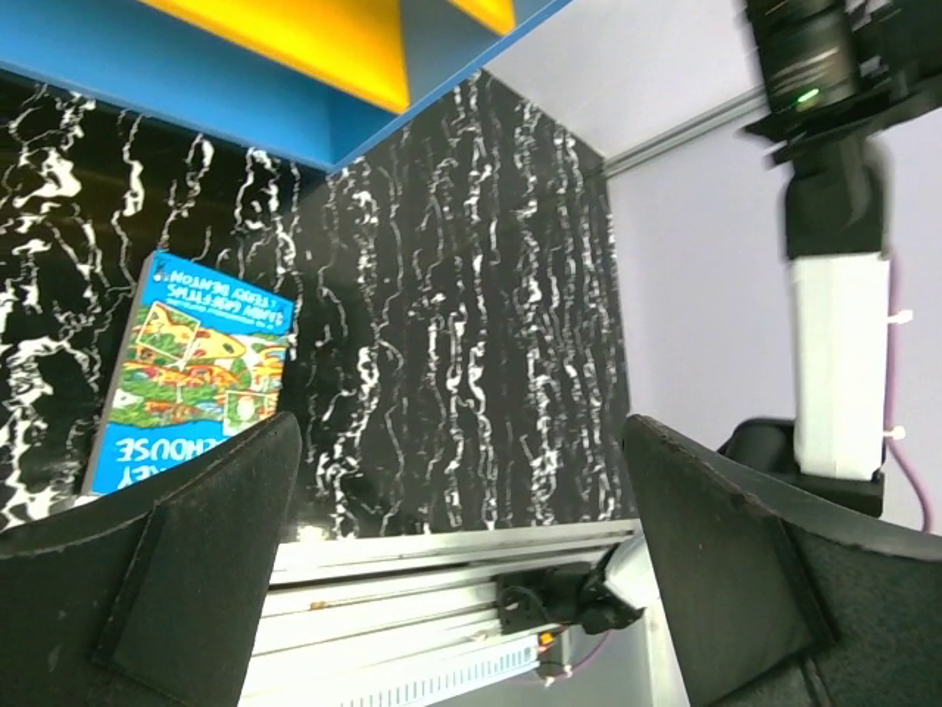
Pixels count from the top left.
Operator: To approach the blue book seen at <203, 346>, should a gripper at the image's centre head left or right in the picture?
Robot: left
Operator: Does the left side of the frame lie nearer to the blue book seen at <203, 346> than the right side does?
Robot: yes
